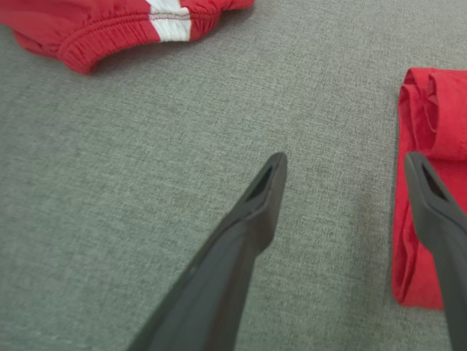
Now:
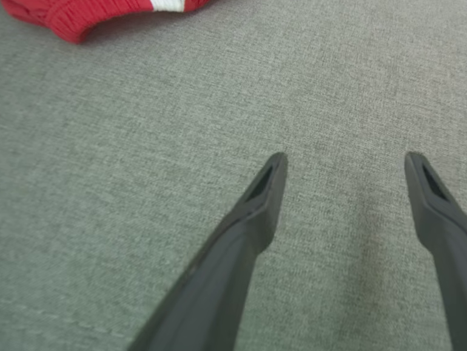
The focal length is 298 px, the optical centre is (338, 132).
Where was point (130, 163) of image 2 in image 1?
[139, 190]
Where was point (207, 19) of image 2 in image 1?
[212, 46]
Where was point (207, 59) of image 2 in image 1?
[211, 86]
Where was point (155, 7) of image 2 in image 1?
[162, 38]
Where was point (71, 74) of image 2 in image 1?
[83, 104]
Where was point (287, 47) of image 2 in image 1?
[289, 71]
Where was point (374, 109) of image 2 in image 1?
[374, 131]
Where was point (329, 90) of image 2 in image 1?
[329, 113]
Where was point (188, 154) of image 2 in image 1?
[195, 180]
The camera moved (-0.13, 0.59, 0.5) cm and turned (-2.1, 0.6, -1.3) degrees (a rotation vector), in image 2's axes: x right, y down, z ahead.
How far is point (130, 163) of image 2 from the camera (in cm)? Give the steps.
Match in image 1: (139, 190)
Lens distortion: small
Corrected for the turn = (139, 190) rotated by (2.1, -0.6, 1.3) degrees = (135, 175)
Shift in y = 175 - 163 = 12 px
Pixels from centre = 175 - 132 = 43 px
Depth = (focal length * move down - pixels from centre * move ahead) / shift = (298 * 0.59 - 43 * 0.5) / 12 = (175.82 - 21.5) / 12 = 154.32 / 12 = 12.9 cm
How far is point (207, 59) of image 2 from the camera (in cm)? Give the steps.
Match in image 1: (211, 86)
Lens distortion: small
Corrected for the turn = (211, 86) rotated by (2.1, -0.6, 1.3) degrees = (208, 72)
Shift in y = 72 - 59 = 13 px
Pixels from centre = 72 - 132 = -60 px
Depth = (focal length * move down - pixels from centre * move ahead) / shift = (298 * 0.59 - (-60) * 0.5) / 13 = (175.82 - (-30)) / 13 = 205.82 / 13 = 15.8 cm
